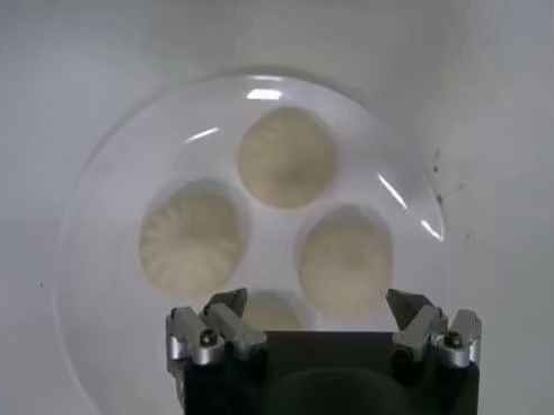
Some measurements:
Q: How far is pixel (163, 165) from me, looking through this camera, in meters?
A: 0.294 m
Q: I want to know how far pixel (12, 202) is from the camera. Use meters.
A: 0.289 m
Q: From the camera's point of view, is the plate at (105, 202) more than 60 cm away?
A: no
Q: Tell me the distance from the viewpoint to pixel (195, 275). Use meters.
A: 0.291 m
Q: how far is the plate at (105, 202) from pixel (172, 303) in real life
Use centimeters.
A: 9.3 cm
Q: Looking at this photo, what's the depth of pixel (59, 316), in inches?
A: 11.2 in
